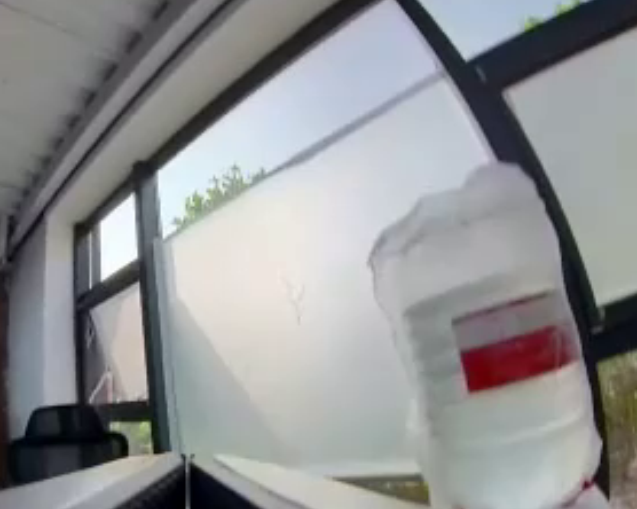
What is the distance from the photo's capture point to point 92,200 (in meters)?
2.130

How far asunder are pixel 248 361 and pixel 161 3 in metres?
1.731

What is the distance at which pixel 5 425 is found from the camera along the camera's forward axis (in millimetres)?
1925

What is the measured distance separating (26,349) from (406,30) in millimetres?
3049

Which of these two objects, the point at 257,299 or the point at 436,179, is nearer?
the point at 436,179

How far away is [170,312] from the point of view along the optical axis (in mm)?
1679

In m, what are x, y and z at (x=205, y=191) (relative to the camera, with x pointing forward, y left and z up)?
(1.717, 0.563, 0.335)

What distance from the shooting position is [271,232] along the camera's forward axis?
1466mm

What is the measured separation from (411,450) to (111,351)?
1.898 metres

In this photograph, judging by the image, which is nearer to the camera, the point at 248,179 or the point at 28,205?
the point at 248,179

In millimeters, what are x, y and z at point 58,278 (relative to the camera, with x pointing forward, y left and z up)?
(2028, 1857, -146)

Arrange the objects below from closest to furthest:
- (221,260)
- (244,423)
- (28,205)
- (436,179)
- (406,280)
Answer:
(406,280) → (436,179) → (244,423) → (221,260) → (28,205)

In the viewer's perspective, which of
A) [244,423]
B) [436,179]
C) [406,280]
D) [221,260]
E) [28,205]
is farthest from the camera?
[28,205]

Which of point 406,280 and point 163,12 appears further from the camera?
point 163,12

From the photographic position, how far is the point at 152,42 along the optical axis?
1.423 m

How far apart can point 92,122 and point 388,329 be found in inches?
72.95

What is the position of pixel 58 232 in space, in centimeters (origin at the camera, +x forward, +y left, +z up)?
(214.1, 194.2, 21.6)

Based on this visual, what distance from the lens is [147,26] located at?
1.461 metres

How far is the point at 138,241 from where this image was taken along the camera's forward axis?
1.783m

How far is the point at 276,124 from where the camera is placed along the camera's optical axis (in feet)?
5.131

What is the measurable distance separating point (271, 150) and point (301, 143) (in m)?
0.155

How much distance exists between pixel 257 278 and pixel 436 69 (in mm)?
1035

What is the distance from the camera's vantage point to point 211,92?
1.679 m
